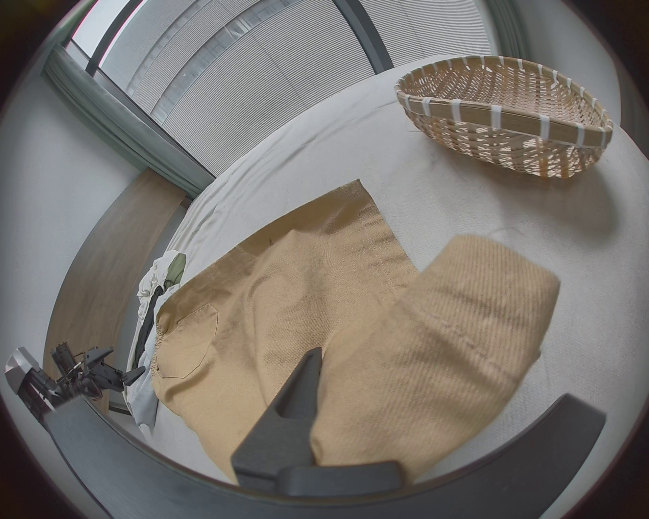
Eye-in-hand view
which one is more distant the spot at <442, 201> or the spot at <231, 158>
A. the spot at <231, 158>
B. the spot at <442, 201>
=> A
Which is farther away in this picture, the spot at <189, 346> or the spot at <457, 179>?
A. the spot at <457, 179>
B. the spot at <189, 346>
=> B
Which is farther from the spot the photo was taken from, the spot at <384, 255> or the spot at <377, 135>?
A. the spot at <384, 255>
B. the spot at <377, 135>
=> B
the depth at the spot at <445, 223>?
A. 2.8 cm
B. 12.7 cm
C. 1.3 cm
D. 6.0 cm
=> B
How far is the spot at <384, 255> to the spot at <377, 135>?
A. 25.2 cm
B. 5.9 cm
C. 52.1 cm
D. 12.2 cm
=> A
